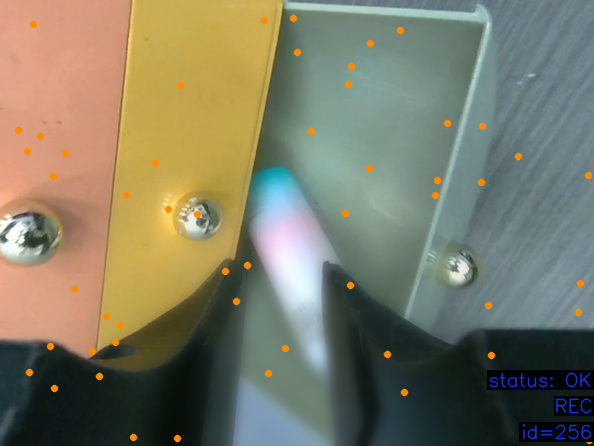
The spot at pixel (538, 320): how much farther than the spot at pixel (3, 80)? About 4 inches.
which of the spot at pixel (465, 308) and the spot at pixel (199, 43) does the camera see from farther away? It's the spot at pixel (465, 308).
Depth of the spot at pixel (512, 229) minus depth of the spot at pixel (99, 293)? About 2 inches further away.
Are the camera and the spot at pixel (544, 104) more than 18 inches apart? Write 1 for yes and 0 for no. 0
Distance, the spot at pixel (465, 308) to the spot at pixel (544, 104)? About 5 inches, straight-line.
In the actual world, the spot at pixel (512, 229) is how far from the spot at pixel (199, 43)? Roughly 8 inches.
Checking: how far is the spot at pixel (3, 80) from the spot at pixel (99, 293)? Approximately 4 inches.
